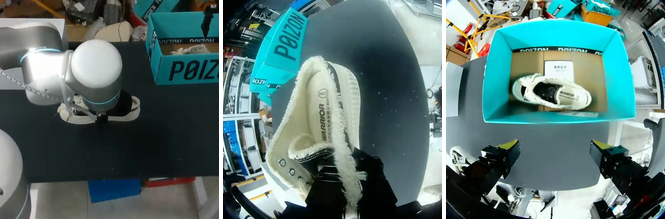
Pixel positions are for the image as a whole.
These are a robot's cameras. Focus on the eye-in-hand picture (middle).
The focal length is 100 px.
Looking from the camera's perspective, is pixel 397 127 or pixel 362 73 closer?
pixel 397 127

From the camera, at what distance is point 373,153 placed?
0.660ft

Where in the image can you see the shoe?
[316,133]

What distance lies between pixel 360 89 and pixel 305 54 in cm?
27.9

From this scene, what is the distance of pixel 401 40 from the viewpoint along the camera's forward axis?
163mm

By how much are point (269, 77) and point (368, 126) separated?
386 millimetres

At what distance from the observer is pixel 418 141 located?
14.4 cm

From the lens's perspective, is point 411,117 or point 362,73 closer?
point 411,117

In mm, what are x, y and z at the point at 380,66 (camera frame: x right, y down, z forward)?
(108, -103, 197)

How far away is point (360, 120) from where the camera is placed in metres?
0.221

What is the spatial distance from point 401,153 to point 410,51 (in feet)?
0.817

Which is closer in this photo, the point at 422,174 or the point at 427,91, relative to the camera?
the point at 422,174

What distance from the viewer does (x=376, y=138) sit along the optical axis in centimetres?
20.0

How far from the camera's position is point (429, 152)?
49.6cm

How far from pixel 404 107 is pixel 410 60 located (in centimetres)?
11.7

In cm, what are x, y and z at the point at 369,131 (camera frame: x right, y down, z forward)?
(8.4, 5.0, 21.0)

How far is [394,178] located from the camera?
16.6 centimetres

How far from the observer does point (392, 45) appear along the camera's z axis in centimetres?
17.8
